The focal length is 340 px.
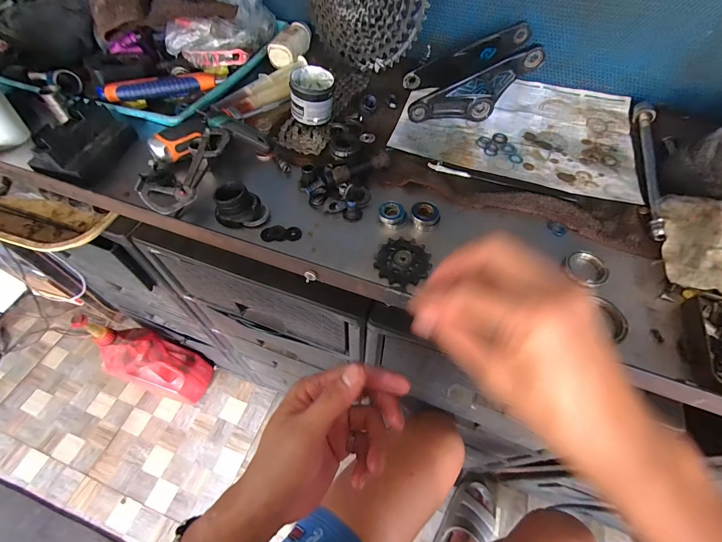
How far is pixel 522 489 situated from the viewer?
100.1 centimetres

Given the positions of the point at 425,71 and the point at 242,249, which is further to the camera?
the point at 425,71

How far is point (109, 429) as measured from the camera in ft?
3.386

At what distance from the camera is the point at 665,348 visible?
0.292 meters

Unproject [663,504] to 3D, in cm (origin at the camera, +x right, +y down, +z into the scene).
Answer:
(15.3, 11.8, 17.1)

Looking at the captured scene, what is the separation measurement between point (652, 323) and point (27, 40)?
2.862 ft

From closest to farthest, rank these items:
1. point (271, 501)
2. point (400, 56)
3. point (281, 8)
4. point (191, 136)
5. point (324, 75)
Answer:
point (271, 501) → point (191, 136) → point (324, 75) → point (400, 56) → point (281, 8)

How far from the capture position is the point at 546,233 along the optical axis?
36.0 centimetres

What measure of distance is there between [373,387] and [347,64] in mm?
479

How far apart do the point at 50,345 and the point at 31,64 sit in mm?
1023

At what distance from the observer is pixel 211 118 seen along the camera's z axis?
39.0cm

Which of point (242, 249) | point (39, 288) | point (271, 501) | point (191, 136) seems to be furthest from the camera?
point (39, 288)

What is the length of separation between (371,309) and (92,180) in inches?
13.99

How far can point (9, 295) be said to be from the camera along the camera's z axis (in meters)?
1.420

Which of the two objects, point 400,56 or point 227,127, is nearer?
point 227,127

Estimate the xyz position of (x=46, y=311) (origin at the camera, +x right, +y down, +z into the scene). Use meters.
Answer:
(-1.121, 0.143, 1.205)

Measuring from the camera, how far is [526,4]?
44.3cm

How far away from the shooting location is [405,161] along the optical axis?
399mm

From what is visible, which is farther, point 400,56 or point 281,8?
point 281,8

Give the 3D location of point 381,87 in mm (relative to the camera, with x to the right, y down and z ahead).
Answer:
(29, -265, 490)

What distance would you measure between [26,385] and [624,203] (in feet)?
5.267

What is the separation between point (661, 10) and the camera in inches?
15.70
